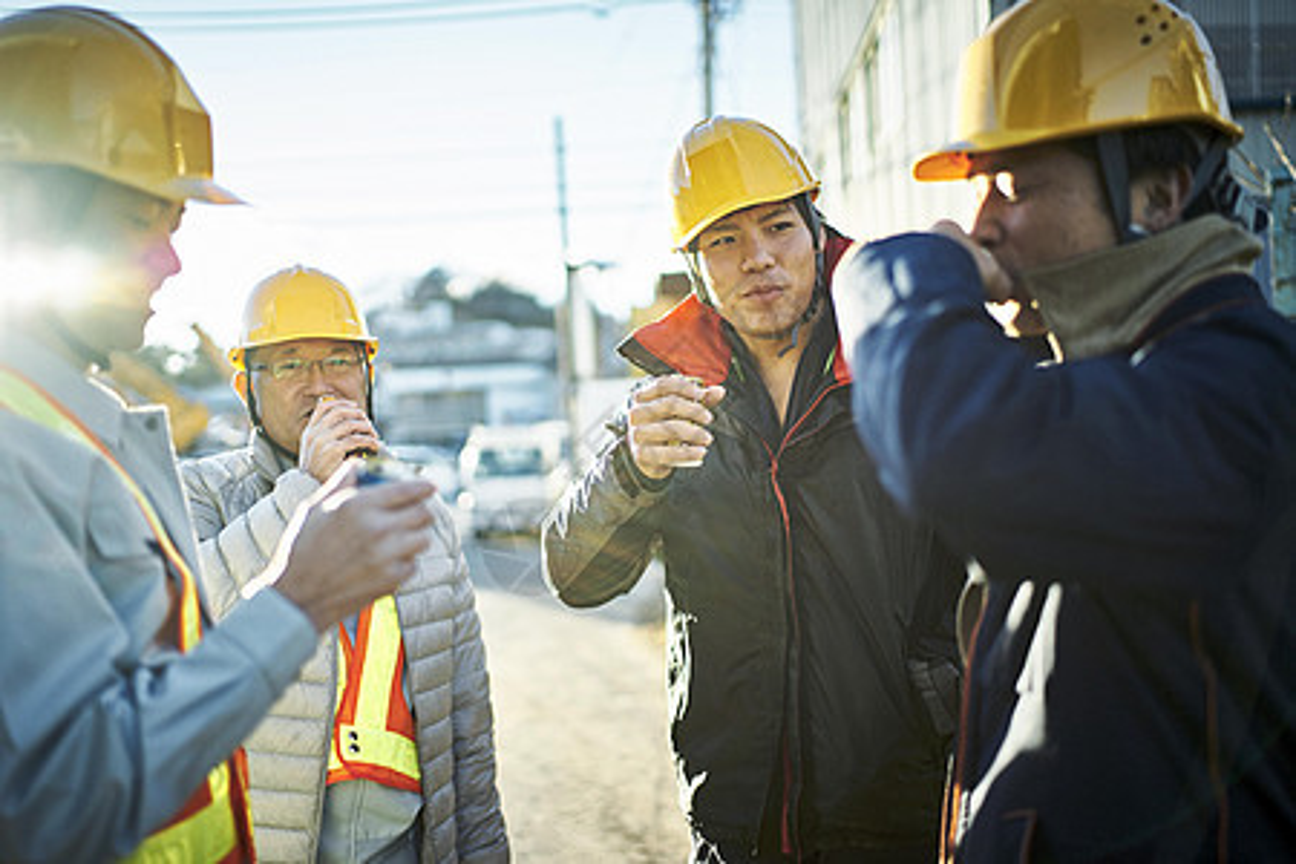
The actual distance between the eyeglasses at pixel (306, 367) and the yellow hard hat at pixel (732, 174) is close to sixty-nine centimetres.
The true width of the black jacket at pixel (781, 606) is forty-seven centimetres.
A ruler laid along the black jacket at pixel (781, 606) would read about seventy centimetres.
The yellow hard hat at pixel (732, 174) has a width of eighteen centimetres.
